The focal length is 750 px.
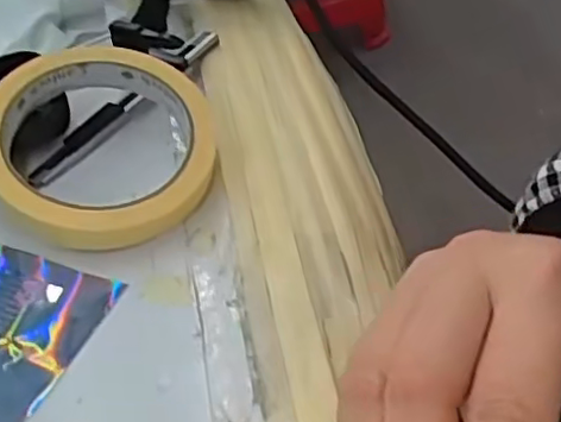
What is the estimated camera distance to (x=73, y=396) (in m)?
0.254

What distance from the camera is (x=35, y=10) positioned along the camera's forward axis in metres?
0.405

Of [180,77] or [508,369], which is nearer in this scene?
[508,369]

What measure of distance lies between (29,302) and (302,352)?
0.348ft

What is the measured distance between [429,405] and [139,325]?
0.131 meters

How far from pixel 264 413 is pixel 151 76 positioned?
16.6cm

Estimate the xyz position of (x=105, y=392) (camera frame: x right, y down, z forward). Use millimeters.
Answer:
(-60, 62, 255)

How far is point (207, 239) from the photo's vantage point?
305mm

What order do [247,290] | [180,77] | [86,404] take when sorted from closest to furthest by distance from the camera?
[86,404], [247,290], [180,77]

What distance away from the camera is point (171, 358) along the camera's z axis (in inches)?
10.43

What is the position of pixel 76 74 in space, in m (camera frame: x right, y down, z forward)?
(-0.092, -0.061, 0.337)

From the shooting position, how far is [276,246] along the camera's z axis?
0.294 m

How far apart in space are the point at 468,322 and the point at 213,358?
0.103 metres

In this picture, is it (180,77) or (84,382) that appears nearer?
(84,382)

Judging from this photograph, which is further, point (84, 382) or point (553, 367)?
point (84, 382)

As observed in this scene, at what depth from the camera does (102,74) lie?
0.340 meters

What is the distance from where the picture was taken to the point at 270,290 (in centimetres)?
27.9

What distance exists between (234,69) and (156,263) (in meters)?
0.132

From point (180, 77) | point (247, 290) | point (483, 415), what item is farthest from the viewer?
point (180, 77)

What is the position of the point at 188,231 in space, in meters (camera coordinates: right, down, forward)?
(-0.038, 0.008, 0.310)

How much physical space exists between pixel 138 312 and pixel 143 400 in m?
0.039

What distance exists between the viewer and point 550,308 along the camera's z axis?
0.187m

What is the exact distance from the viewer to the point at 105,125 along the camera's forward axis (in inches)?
14.11
